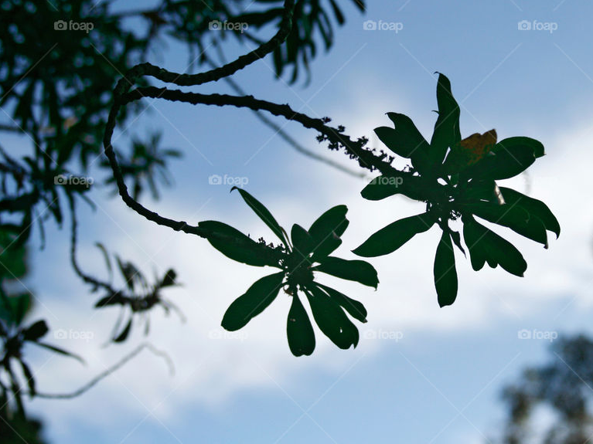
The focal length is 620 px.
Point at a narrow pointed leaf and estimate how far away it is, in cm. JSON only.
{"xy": [444, 121], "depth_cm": 62.9}
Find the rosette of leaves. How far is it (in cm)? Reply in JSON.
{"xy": [458, 194], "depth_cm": 61.7}
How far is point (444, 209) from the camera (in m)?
0.621
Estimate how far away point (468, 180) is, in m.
0.619
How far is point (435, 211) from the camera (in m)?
0.623
